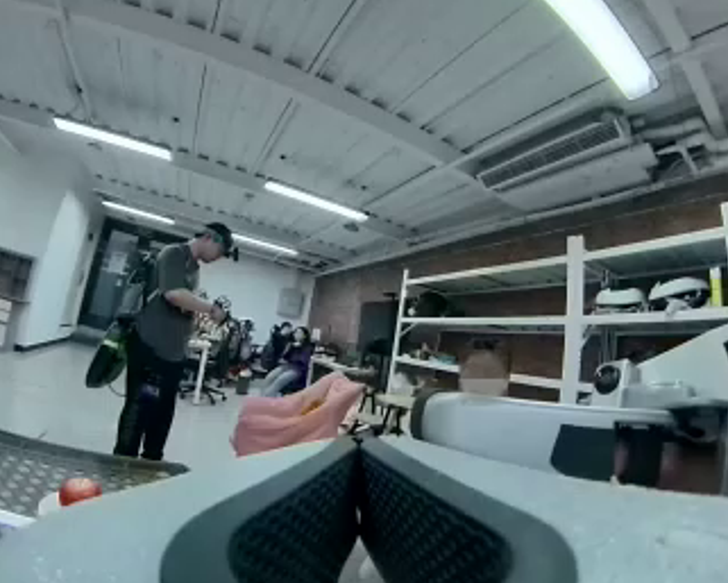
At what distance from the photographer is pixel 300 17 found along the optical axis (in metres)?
1.750

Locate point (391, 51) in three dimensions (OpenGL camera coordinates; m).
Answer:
(0.189, 1.593, -1.963)

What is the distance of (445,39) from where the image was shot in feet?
5.893

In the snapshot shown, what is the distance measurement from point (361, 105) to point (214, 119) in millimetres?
1553

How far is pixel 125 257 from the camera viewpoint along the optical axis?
5499mm

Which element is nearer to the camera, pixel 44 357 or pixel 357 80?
pixel 357 80

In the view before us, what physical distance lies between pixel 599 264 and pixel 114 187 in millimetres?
6762

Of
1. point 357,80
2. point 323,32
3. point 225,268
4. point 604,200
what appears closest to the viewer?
point 323,32

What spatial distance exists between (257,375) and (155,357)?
4.174m

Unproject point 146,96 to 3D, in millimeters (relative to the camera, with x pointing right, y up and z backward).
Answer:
(-2066, 1831, -2610)

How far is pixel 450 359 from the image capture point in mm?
3661

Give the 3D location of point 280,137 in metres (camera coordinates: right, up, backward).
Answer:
(-0.833, 1.532, -3.145)

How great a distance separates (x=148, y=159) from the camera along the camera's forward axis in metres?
3.970

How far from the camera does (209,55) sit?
1.878m

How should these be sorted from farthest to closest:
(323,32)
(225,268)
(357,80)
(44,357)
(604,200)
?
(225,268) → (44,357) → (604,200) → (357,80) → (323,32)

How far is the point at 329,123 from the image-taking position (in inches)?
111.04

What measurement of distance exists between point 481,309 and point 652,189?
201.3cm

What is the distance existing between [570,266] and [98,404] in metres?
4.383

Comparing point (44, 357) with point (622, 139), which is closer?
point (622, 139)

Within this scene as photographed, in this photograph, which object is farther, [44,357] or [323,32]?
[44,357]

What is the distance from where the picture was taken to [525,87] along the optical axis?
6.710 ft

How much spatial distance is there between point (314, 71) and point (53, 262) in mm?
4819

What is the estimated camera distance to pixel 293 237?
5.922 metres
